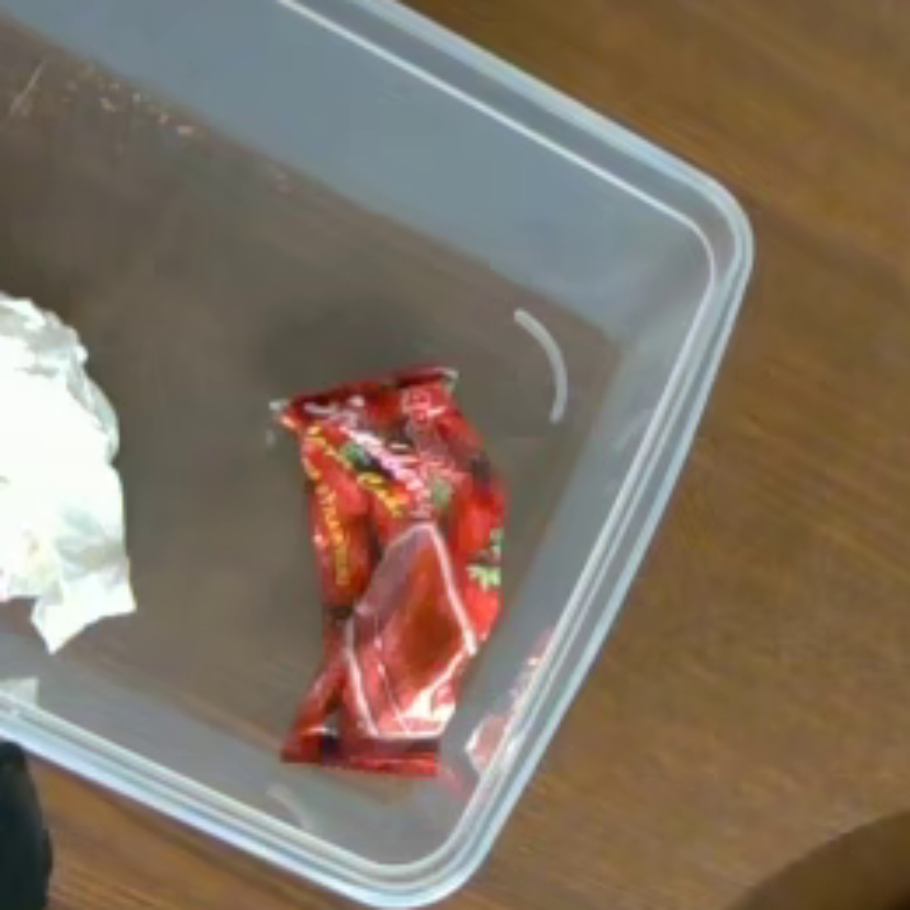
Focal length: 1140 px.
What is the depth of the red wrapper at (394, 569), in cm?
31.7
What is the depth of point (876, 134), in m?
0.422
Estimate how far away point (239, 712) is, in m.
0.327
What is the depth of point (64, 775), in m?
0.312
